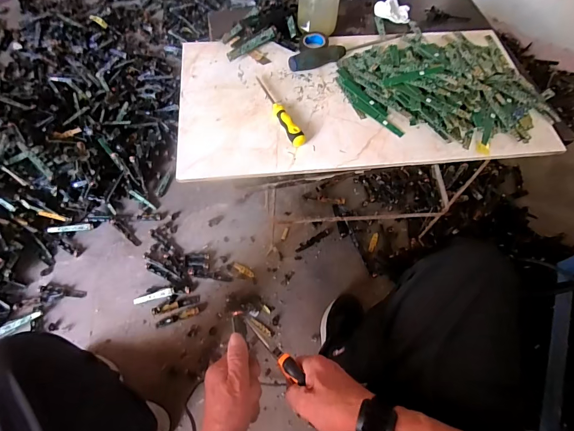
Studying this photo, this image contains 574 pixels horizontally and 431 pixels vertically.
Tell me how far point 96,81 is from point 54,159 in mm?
350

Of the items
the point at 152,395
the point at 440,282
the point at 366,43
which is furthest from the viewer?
the point at 152,395

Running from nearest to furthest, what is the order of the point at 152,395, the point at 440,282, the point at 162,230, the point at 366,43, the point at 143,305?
the point at 440,282 < the point at 366,43 < the point at 152,395 < the point at 143,305 < the point at 162,230

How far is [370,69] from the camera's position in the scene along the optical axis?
0.577 meters

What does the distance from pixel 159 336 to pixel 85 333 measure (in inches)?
6.36

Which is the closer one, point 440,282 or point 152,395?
point 440,282

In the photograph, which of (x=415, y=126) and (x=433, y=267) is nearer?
(x=433, y=267)

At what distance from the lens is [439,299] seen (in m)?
0.429

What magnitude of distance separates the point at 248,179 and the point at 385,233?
54.8 centimetres

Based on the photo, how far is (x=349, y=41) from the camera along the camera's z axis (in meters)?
0.627

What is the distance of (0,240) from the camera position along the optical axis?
31.75 inches

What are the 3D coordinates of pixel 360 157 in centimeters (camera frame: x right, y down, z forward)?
(10.9, -8.6, 51.4)

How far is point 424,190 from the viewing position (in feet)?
3.112

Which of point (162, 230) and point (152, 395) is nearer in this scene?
point (152, 395)

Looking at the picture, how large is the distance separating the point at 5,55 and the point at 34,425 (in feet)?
4.155

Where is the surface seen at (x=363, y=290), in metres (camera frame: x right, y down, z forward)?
(0.189, 0.184, 0.860)

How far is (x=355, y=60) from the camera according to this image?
590mm

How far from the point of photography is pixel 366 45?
0.611 m

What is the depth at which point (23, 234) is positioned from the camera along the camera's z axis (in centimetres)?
84.4

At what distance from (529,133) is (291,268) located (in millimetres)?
567

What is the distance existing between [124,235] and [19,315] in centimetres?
27.2

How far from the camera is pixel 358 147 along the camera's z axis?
52.1cm

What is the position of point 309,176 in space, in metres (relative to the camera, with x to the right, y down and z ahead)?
(0.033, -0.057, 0.501)
